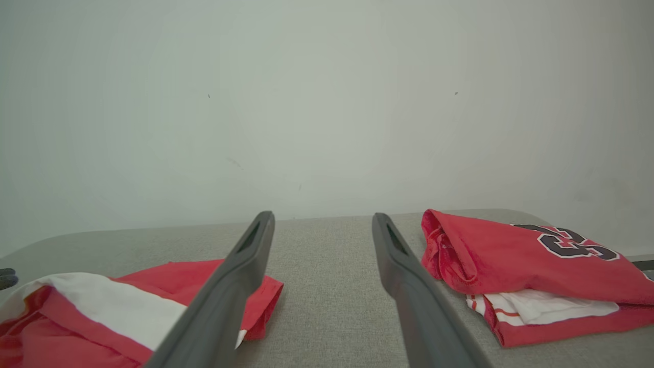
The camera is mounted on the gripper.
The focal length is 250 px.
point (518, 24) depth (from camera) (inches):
19
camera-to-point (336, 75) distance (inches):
22
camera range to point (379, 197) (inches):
26
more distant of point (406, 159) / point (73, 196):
point (73, 196)
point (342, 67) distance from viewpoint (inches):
22
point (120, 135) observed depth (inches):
25
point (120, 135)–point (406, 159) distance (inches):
29
